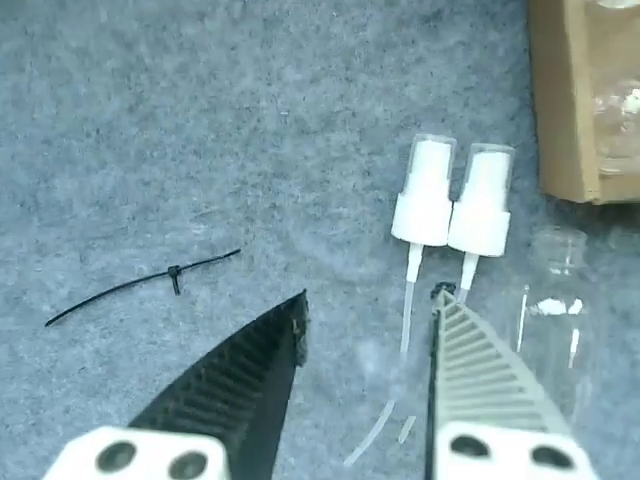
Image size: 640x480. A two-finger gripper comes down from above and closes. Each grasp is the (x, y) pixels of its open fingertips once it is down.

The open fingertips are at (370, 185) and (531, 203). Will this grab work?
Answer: No

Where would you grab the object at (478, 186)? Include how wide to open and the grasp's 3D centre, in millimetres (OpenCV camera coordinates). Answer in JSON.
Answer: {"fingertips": [[428, 259], [473, 123]], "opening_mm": 58, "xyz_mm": [54, -19, 186]}

